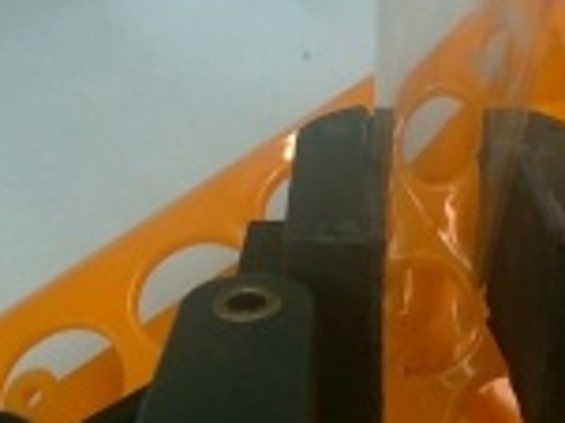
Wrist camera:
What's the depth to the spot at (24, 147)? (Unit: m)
roughly 0.21 m
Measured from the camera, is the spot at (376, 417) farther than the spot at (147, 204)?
no
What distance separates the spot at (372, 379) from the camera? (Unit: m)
roughly 0.08 m
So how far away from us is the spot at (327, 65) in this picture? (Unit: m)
roughly 0.21 m
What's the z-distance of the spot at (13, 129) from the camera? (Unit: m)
roughly 0.21 m
